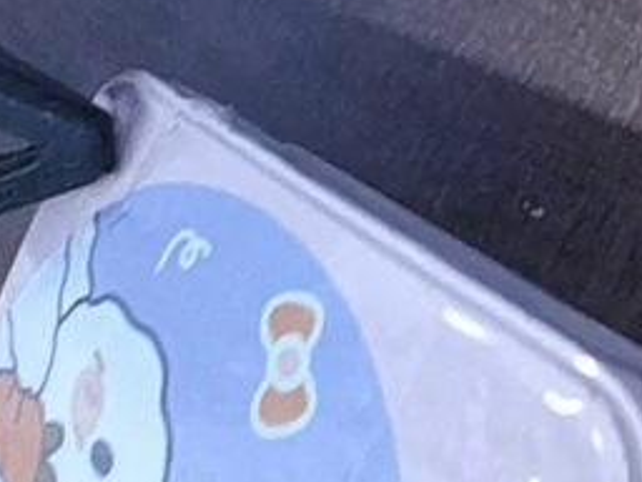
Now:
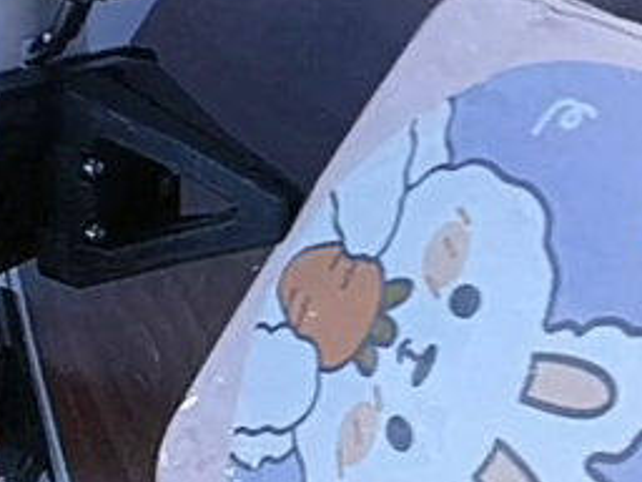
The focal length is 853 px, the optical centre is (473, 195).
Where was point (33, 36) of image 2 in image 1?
moved
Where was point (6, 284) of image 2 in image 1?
out of view
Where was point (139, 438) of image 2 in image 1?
out of view
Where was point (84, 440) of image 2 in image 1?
out of view
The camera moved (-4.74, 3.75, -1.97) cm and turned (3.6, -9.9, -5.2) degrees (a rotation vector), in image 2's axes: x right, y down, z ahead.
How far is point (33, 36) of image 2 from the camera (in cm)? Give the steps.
In image 1: it moved, so can't triangulate
Estimated depth ≈ 24.4 cm
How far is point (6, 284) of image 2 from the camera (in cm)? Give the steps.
In image 1: out of view, so can't triangulate
Estimated depth ≈ 57.7 cm
